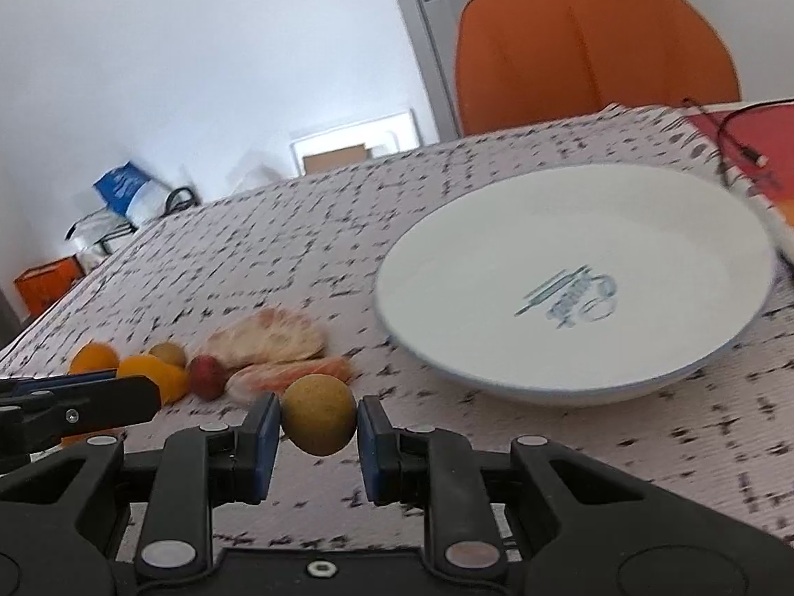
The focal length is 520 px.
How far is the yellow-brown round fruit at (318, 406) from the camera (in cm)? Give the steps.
Physical size ≈ 2.1 cm
Endpoints: (318, 374), (318, 456)
Apparent size = 456 − 374 = 82 px
Depth = focal length × physical size ÷ apparent size = 520 × 2.1 ÷ 82 = 13.3 cm
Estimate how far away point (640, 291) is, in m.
0.229
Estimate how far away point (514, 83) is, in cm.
69.0
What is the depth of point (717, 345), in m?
0.142
